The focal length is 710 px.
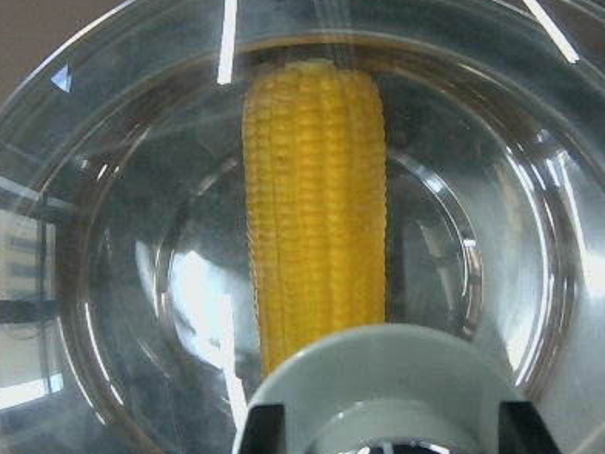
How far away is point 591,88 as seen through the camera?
0.202 metres

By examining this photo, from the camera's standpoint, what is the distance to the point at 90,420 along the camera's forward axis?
25.1 centimetres

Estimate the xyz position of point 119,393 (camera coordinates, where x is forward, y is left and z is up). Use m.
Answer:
(0.271, 0.067, -0.061)

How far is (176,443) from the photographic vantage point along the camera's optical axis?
0.933 ft

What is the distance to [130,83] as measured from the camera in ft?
0.681

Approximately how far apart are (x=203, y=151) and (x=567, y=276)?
0.144m

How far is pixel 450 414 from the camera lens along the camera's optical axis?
0.153m

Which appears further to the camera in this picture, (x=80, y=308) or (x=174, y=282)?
(x=174, y=282)

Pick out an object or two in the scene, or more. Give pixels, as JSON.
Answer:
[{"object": "round clear glass lid", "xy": [582, 194]}]

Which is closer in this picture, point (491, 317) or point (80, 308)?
point (80, 308)

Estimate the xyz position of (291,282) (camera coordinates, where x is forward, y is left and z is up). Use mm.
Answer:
(248, 4, -19)

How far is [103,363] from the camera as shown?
0.267 meters

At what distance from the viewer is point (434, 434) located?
0.142m

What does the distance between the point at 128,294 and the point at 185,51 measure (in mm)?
106

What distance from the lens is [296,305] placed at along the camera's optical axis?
25.0 cm

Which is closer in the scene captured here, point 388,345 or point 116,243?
point 388,345

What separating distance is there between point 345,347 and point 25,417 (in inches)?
4.60

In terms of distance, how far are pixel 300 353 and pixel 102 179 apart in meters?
0.108
